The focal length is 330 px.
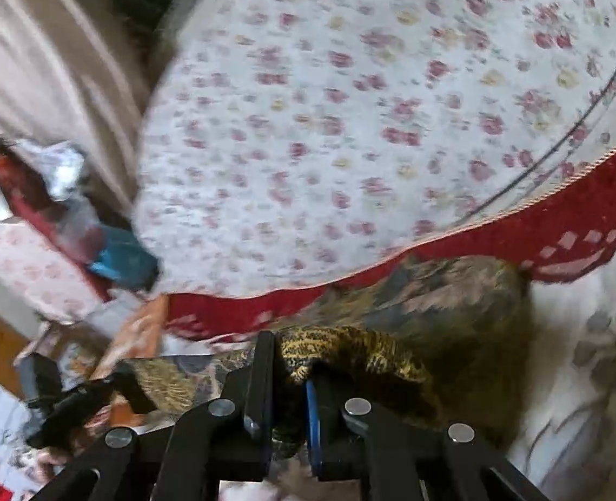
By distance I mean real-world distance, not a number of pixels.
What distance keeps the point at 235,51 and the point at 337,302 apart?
46.2 cm

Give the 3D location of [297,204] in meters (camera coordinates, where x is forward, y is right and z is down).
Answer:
(0.579, -0.018, -0.080)

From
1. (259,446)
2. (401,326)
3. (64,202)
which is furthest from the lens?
(64,202)

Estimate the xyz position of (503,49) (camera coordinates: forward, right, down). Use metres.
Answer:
(0.311, 0.252, -0.251)

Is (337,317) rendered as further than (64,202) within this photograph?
No

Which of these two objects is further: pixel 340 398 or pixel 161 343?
pixel 161 343

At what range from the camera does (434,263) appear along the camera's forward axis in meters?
0.404

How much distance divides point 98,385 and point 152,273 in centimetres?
99.1

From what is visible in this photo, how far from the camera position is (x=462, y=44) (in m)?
0.345

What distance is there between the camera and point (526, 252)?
0.317 metres

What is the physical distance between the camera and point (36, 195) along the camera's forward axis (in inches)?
41.84

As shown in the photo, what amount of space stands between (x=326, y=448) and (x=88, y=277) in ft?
4.244

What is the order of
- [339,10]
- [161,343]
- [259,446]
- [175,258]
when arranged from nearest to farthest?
[259,446], [339,10], [161,343], [175,258]

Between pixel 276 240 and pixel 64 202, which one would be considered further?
pixel 64 202

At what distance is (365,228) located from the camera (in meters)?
0.513

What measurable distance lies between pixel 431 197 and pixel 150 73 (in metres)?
0.944

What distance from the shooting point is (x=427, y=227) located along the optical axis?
1.496 feet

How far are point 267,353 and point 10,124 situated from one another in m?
1.799

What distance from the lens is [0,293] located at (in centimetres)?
137.2

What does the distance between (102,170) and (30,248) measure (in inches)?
32.57

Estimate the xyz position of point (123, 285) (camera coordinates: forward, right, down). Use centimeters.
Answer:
(120.9, -75.0, 14.3)

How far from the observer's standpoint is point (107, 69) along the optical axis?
2.454 ft

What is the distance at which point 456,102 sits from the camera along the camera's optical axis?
1.216 ft
